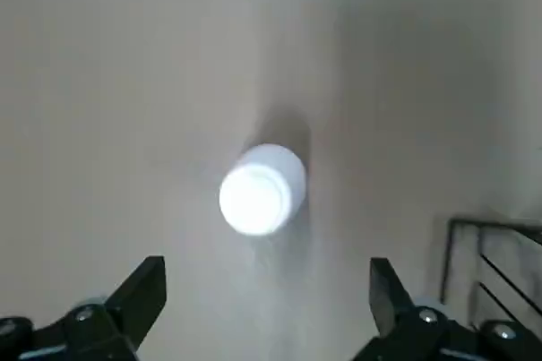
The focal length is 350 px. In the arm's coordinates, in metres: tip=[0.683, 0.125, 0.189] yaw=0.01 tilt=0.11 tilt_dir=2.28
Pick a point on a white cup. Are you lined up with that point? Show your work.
White cup: pixel (262, 187)
Spot straight below the gripper: (289, 212)
Error right in the image: about -0.020 m
Error up in the image: about 0.019 m
Image right, in the arm's axes = (cos(yaw), sin(yaw)) = (cos(0.01), sin(0.01)) = (1.000, 0.010)
Image up, in the arm's axes = (-sin(yaw), cos(yaw)) = (-0.010, 1.000)
Move = error right * image right + error up * image up = -0.020 * (1.000, 0.010) + 0.019 * (-0.010, 1.000) = (-0.020, 0.019) m
New position = tip + move = (0.683, 0.125) + (-0.020, 0.019) = (0.663, 0.144) m
Length of the move = sqrt((-0.020)^2 + 0.019^2) = 0.028 m
Lined up (within 0.02 m)? 0.028 >= 0.02, so no
